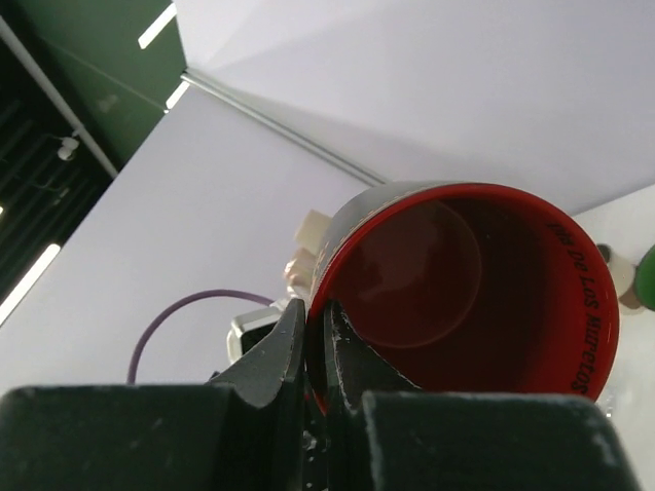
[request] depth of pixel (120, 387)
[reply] 3.4 centimeters
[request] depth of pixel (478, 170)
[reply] 83.6 centimeters
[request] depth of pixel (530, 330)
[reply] 17.2 centimeters
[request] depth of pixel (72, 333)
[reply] 87.3 centimeters
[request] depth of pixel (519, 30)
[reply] 54.2 centimeters
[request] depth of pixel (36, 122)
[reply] 215.6 centimeters
